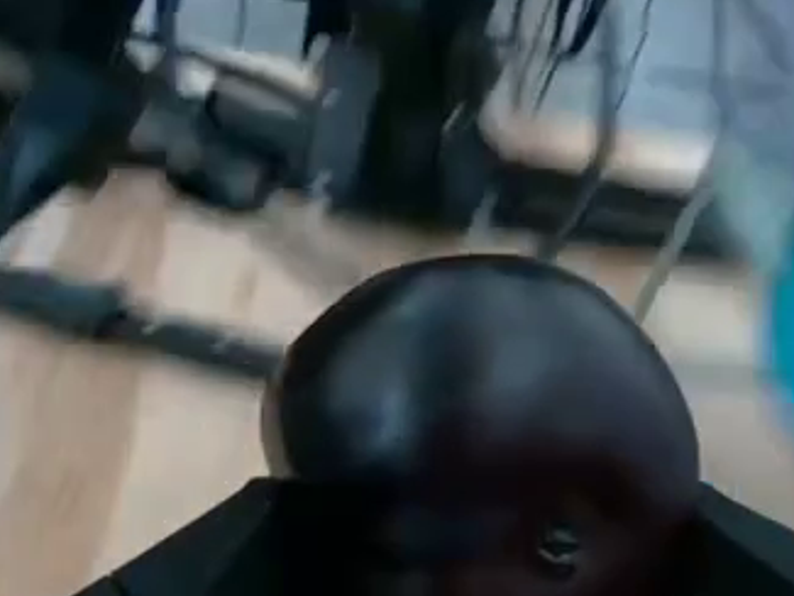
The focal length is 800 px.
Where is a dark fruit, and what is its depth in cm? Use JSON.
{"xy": [480, 426], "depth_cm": 8.2}
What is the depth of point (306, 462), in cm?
9.0
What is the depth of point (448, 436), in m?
0.082
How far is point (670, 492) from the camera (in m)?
0.088
